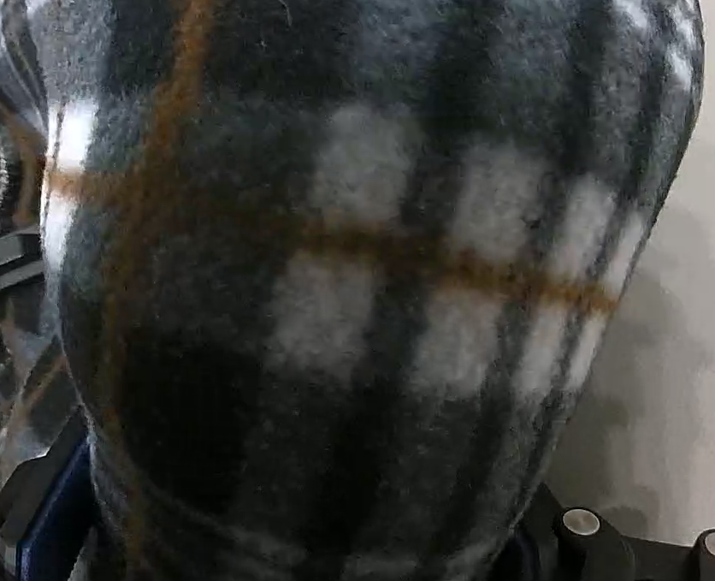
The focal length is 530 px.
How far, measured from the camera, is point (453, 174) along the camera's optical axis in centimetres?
5.4

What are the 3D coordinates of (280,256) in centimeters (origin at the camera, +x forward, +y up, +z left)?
(5.6, 0.4, 0.8)

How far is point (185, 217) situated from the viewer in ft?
0.18

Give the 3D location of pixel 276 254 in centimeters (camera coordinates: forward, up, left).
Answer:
(5.6, 0.4, 0.9)

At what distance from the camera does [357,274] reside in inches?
2.26

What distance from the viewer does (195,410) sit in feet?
0.20

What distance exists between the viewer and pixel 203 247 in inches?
2.23

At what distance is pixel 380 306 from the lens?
0.193ft

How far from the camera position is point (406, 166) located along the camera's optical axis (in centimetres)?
5.4

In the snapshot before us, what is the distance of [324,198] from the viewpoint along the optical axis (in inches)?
2.15

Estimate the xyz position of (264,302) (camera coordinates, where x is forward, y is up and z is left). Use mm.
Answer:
(58, -1, 10)

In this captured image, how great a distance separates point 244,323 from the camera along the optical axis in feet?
0.19
